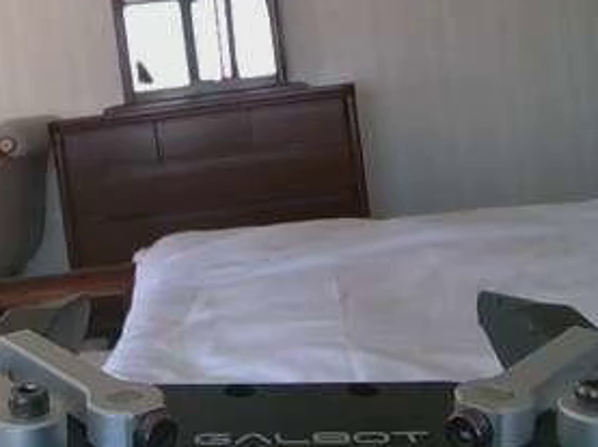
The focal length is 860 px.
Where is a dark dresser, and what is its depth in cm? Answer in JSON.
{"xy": [257, 156], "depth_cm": 320.3}
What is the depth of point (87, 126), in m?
3.22
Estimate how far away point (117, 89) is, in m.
3.70
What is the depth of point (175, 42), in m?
3.65
